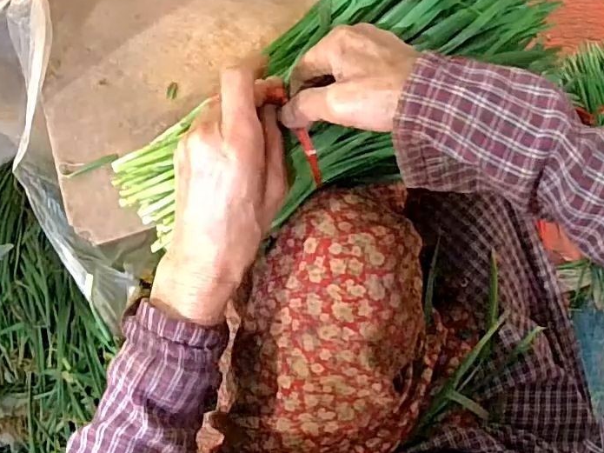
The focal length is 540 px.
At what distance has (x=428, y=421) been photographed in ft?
1.40

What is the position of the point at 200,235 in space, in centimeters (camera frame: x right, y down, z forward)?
(-5.9, 0.5, 31.2)

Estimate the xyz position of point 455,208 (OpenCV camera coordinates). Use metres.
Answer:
(0.153, -0.014, 0.516)

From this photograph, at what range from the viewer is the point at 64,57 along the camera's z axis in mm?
438

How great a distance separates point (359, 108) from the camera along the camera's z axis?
290mm

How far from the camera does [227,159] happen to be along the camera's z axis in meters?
0.29

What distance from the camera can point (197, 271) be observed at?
315mm

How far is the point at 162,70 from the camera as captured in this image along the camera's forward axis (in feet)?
1.44

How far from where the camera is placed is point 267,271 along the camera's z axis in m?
0.37

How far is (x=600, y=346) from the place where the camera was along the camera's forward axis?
31.19 inches

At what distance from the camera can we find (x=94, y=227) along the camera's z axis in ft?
1.38
